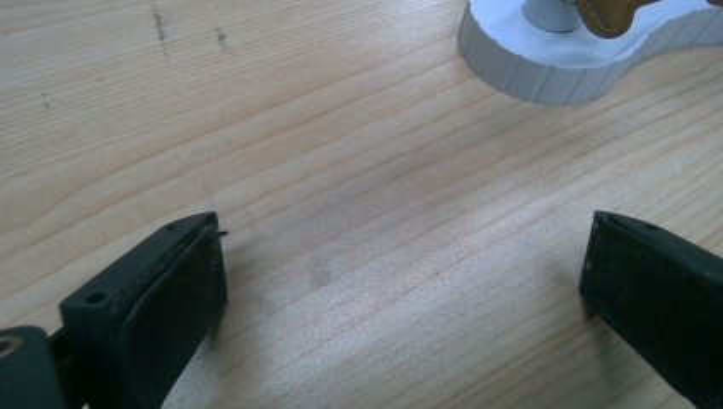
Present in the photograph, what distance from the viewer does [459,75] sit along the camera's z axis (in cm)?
12.7

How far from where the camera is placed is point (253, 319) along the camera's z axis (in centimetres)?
9.1

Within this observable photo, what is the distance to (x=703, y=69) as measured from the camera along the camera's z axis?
0.418ft

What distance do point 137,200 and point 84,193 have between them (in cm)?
1.6

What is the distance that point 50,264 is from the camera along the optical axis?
3.83 inches

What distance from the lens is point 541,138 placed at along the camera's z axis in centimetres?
11.5

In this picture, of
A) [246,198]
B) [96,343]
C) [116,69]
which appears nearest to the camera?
[96,343]

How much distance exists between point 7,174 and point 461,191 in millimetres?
134

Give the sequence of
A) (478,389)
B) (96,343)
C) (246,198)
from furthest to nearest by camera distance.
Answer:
(246,198) > (478,389) > (96,343)

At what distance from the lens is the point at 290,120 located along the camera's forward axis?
119 mm

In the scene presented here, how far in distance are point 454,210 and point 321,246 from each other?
0.038 metres

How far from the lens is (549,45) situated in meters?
0.114

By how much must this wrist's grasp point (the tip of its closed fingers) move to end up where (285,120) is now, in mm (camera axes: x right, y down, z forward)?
(-34, -35, 5)

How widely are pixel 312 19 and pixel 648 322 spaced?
0.452 ft

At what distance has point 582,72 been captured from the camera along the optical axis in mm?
110

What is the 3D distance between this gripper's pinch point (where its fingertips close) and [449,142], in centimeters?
3.2

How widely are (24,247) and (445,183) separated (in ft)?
0.385

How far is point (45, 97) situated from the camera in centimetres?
12.3

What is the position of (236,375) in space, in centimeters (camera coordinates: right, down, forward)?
(-2.9, 4.0, 8.5)

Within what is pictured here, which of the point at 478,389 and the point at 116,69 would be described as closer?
the point at 478,389

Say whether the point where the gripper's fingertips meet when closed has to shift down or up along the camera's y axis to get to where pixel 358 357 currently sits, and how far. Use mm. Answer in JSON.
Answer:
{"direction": "down", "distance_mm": 28}

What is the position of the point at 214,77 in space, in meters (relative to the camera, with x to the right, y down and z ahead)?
(-0.051, -0.044, 0.127)

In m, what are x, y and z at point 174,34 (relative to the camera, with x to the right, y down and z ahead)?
(-0.070, -0.064, 0.137)

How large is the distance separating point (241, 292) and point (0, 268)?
65 mm

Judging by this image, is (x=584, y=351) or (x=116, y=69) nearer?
(x=584, y=351)

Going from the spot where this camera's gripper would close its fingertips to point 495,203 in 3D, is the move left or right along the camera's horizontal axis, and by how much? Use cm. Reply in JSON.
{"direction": "right", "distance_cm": 2.8}

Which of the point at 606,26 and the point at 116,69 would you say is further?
the point at 116,69
